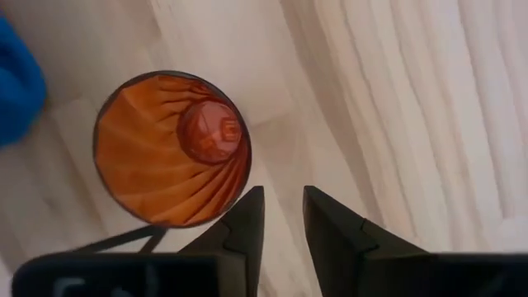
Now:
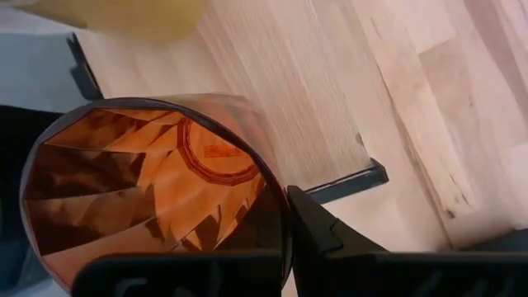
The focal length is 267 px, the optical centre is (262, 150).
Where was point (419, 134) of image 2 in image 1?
hidden
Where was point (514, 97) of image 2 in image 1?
[362, 193]
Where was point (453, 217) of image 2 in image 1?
out of view
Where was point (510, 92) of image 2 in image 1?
[357, 187]
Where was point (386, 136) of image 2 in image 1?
hidden
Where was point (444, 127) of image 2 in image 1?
[285, 221]
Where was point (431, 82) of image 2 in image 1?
[270, 167]
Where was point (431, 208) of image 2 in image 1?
out of view
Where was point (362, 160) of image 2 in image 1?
out of view
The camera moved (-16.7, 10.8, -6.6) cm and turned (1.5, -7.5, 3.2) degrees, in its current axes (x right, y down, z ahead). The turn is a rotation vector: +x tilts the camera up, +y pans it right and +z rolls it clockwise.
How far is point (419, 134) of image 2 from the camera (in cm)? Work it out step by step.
In image 1: hidden, so can't triangulate
Depth by eye: about 34.0 cm
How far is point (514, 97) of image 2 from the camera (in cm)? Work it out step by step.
In image 1: (362, 193)
Lens distortion: small
With the camera's turn undone = (362, 193) rotated by (-1.5, 7.5, -3.2) degrees = (407, 196)
Shift in x = 407 - 514 = -107 px
Pixels from centre = 407 - 262 = 145 px
Depth = (focal length * move right - pixels from centre * move ahead) / shift = (267 * (-16.7) - 145 * (-6.6)) / (-107) = (-4458.9 - (-957)) / (-107) = -3501.9 / (-107) = 32.7 cm
